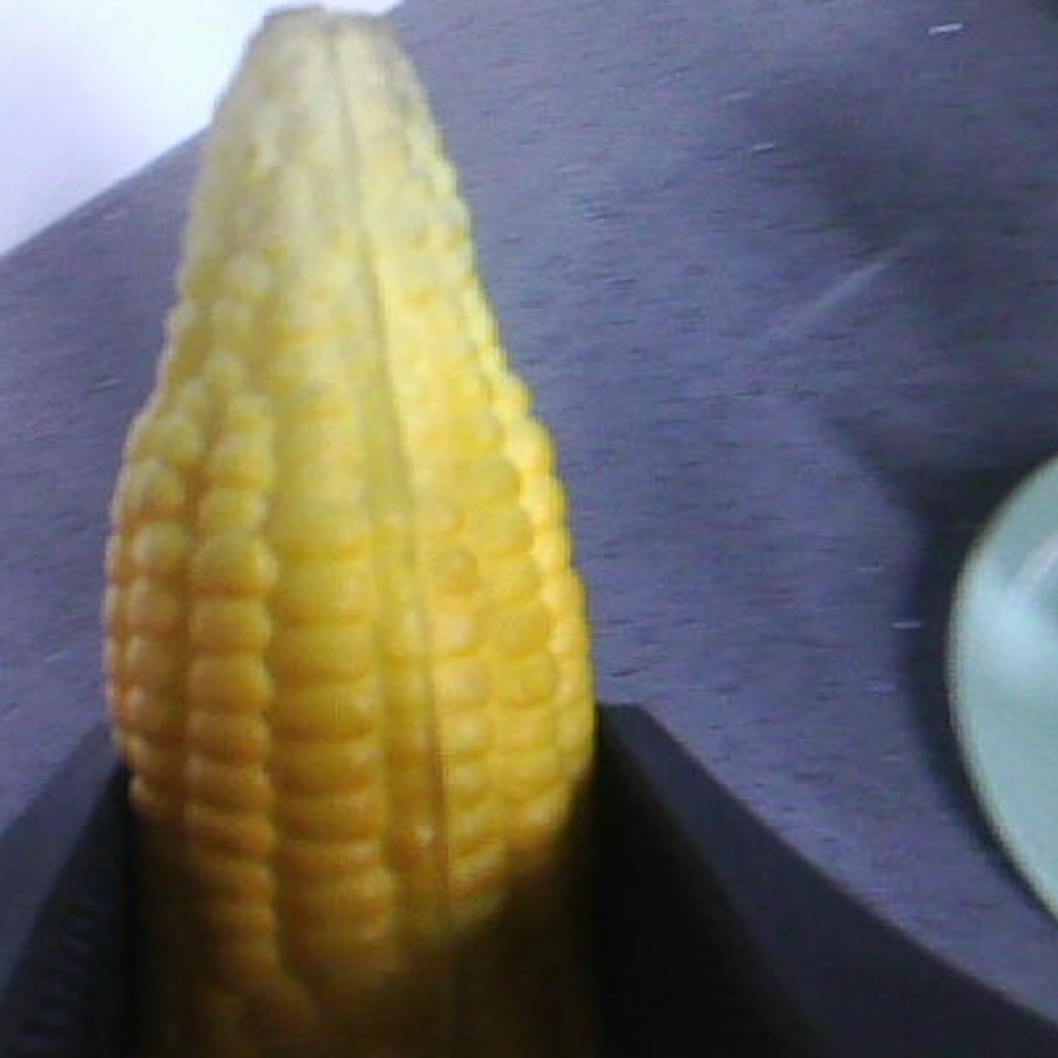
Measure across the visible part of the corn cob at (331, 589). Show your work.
Actual span ≈ 3.8 cm
Endpoints: (108, 596), (575, 582)
Apparent span = √((575 - 108)² + (596 - 582)²) = 467 px
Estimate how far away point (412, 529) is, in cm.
9.7
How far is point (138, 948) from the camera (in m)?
0.10
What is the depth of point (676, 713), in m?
0.41
